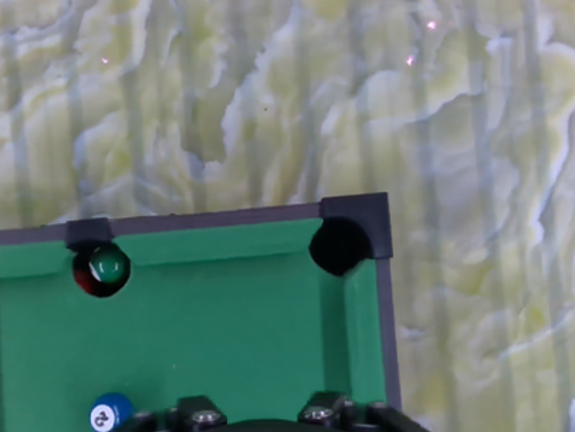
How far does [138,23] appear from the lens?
43.8 centimetres

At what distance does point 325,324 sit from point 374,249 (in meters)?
0.06

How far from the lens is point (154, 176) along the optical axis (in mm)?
436

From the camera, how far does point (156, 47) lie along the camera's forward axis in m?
0.44

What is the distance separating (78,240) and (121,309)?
4.8cm

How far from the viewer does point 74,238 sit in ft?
1.19

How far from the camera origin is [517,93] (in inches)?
17.64

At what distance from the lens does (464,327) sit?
440mm

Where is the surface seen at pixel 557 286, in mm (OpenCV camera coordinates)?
(184, 48, 444)

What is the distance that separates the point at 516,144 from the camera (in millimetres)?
447

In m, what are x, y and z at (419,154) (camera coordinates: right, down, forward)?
(0.090, -0.042, 0.444)

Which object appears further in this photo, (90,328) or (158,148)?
(158,148)

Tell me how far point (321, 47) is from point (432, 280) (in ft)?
0.58

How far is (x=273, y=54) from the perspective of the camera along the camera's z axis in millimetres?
441

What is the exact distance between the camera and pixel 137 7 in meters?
0.44

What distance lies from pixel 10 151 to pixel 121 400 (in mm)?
190

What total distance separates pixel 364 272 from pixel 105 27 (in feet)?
0.79

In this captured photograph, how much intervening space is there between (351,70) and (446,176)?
3.84 inches

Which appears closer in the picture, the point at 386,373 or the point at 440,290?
the point at 386,373

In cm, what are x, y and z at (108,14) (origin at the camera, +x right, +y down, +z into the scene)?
(-12.1, -13.6, 43.7)

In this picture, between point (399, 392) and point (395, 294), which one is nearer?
point (399, 392)
